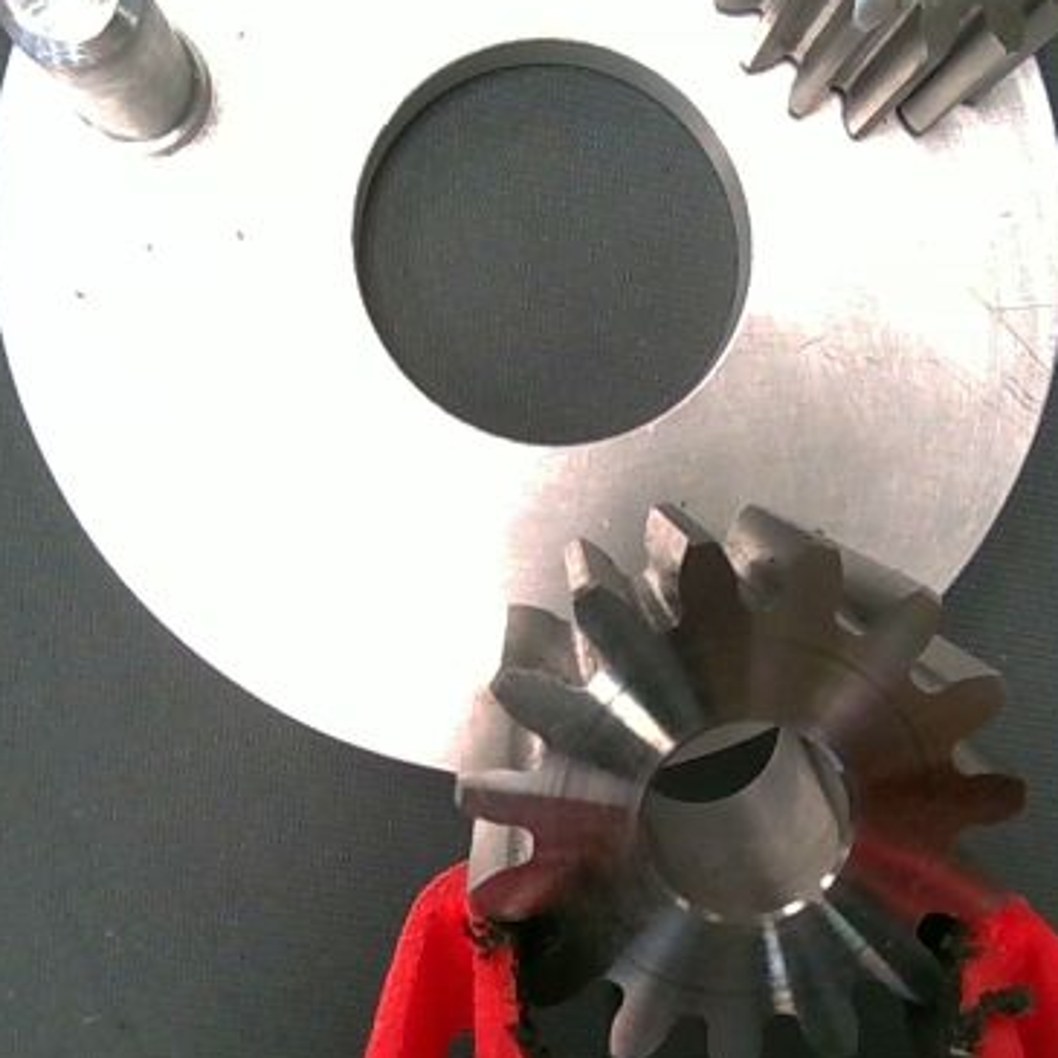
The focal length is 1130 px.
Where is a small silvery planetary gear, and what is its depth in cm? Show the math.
Location: (734, 894)
Edges: (650, 1053), (821, 539)
Size in pixels = sqrt((821 - 650)^2 + (1053 - 539)^2) = 542 px
Physical size ≈ 4.2 cm
Depth = focal length * physical size / size in pixels = 1130 * 4.2 / 542 = 8.8 cm
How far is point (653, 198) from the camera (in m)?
0.15
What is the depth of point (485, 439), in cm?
14.1
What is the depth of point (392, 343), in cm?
14.4
